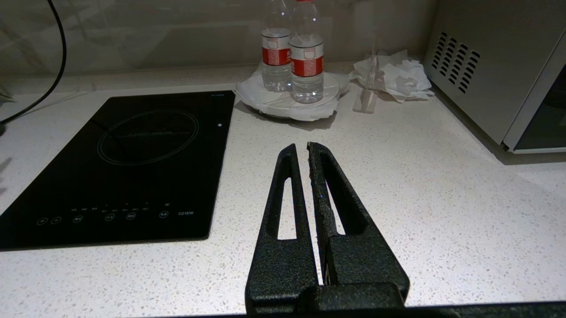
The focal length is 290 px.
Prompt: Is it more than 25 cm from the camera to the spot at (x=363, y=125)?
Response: Yes.

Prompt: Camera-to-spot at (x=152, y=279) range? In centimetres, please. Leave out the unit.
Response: 33.5

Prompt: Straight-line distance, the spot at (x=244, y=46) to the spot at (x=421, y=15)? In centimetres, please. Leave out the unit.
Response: 42.6

